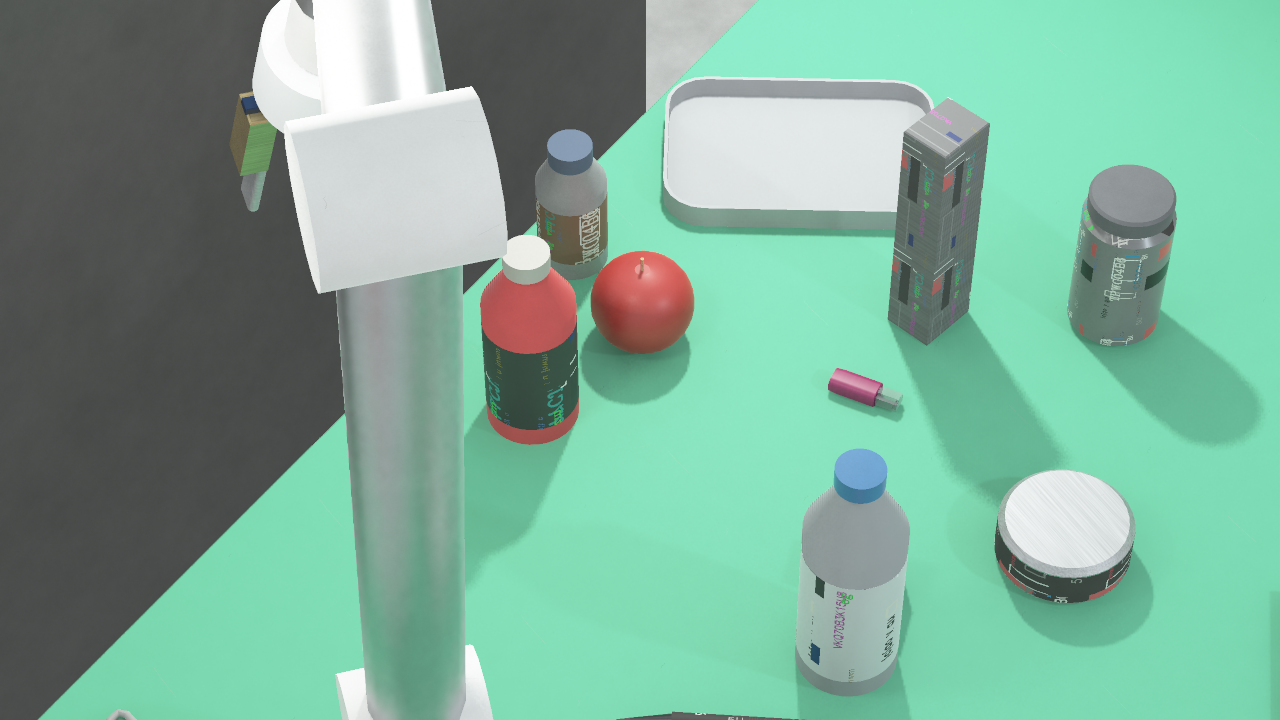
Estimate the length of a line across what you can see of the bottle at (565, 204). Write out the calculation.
True span ≈ 4.6 cm
Edges: (536, 205), (606, 203)
Span in pixels = √((606 - 536)² + (205 - 203)²) = 70 px
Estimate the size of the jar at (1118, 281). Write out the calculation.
True span ≈ 12.6 cm
Edges: (1109, 345), (1136, 165)
Span in pixels = √((1136 - 1109)² + (345 - 165)²) = 182 px
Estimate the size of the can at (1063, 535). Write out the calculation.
True span ≈ 8.4 cm
Edges: (996, 525), (1132, 547)
Span in pixels = √((1132 - 996)² + (547 - 525)²) = 138 px
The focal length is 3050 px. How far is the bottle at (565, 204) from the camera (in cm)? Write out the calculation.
Depth = focal length × true span / span in pixels = 3050 × 4.6 / 70 = 200.4 cm
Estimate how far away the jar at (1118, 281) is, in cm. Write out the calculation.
Depth = focal length × true span / span in pixels = 3050 × 12.6 / 182 = 211.2 cm
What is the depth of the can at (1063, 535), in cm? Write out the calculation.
Depth = focal length × true span / span in pixels = 3050 × 8.4 / 138 = 185.7 cm
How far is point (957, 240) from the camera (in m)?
1.97
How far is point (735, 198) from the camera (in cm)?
211.3
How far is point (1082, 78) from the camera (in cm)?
219.5
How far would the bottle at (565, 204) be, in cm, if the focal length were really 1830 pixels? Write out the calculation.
Depth = focal length × true span / span in pixels = 1830 × 4.6 / 70 = 120.3 cm
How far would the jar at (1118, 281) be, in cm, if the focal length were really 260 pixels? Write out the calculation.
Depth = focal length × true span / span in pixels = 260 × 12.6 / 182 = 18.0 cm
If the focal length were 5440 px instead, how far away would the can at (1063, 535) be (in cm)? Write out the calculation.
Depth = focal length × true span / span in pixels = 5440 × 8.4 / 138 = 331.1 cm
